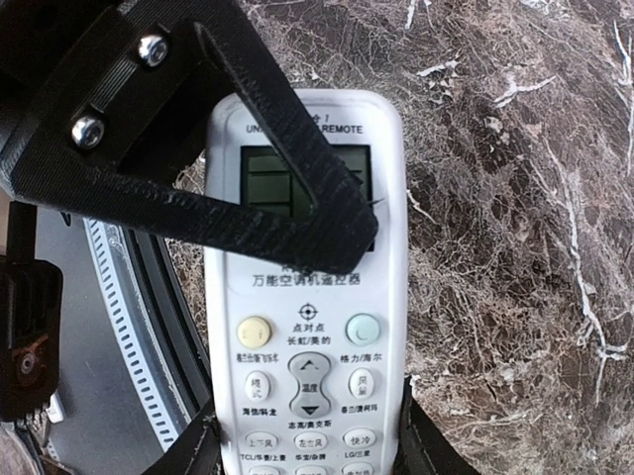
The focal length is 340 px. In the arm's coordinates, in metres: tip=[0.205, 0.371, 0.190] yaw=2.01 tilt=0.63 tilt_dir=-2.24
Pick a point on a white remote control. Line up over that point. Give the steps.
White remote control: at (307, 348)
Spot straight below the gripper: (309, 410)
Error right in the picture ≈ 0.006 m
Error up in the picture ≈ 0.024 m
Picture right, in the arm's axes = (cos(yaw), sin(yaw)) = (cos(2.01), sin(2.01)) = (-0.425, 0.905)
Picture up, in the arm's axes = (-sin(yaw), cos(yaw)) = (-0.905, -0.425)
Move = error right × picture right + error up × picture up = 0.006 × (-0.425, 0.905) + 0.024 × (-0.905, -0.425) = (-0.024, -0.005) m
Target = tip + move = (0.205, 0.371) + (-0.024, -0.005) = (0.181, 0.366) m
Length of the move = √((-0.024)² + (-0.005)²) = 0.025 m
Lined up to begin with (within 0.02 m)? 0.025 ≥ 0.02, so no
